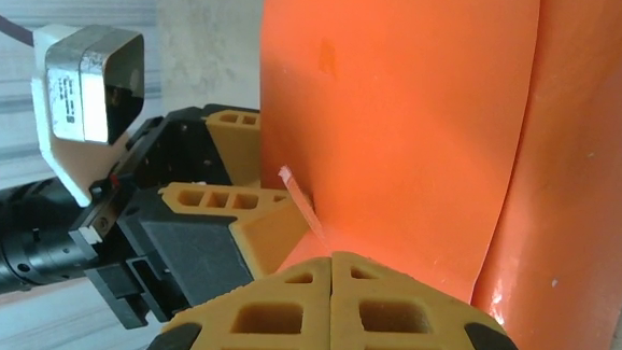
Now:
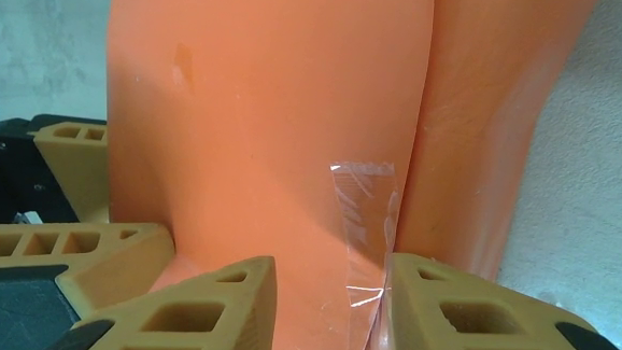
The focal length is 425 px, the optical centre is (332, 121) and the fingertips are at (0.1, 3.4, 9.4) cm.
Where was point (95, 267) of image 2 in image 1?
[256, 221]
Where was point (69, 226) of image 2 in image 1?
[236, 189]
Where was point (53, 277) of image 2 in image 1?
[227, 224]
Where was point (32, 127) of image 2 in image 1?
[204, 113]
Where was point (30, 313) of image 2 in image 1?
[211, 251]
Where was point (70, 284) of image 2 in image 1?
[239, 232]
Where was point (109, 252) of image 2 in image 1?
[265, 210]
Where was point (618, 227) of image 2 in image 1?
out of view
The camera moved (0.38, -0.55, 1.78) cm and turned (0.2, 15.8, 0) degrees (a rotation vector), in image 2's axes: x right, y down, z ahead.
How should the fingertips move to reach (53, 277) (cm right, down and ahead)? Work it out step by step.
Same point in image 1: (227, 224)
Lens distortion: too large to triangulate
Estimated depth ≈ 12.8 cm
Right of the camera = (x - centre x) * depth / focal length = (53 - 332) * 12.8 / 425 = -8.4 cm
Down from the camera = (y - centre y) * depth / focal length = (277 - 121) * 12.8 / 425 = 4.7 cm
From the fingertips = (right, down, depth) - fingertips = (-8.4, 4.7, 12.8) - (0.1, 3.4, 9.4) = (-8.5, 1.3, 3.4) cm
Between the fingers? no
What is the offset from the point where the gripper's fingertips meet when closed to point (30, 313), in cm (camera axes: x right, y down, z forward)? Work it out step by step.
Same point in image 1: (211, 251)
Lens distortion: too large to triangulate
Estimated depth ≈ 13.0 cm
Right of the camera = (x - centre x) * depth / focal length = (30 - 332) * 13.0 / 425 = -9.2 cm
Down from the camera = (y - centre y) * depth / focal length = (313 - 121) * 13.0 / 425 = 5.9 cm
From the fingertips = (right, down, depth) - fingertips = (-9.2, 5.9, 13.0) - (0.1, 3.4, 9.4) = (-9.3, 2.5, 3.6) cm
Between the fingers? no
